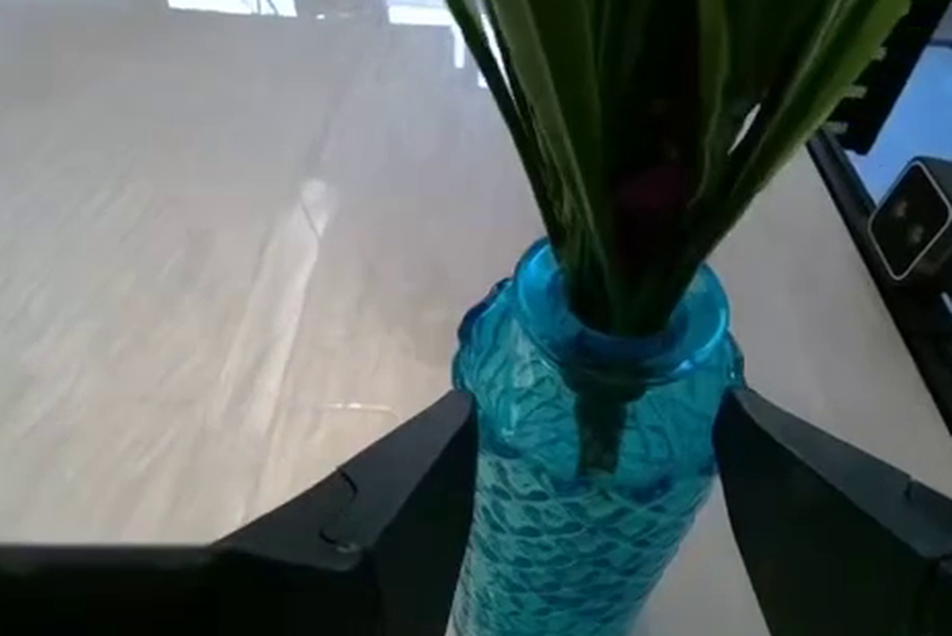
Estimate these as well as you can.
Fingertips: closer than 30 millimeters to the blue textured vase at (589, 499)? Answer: yes
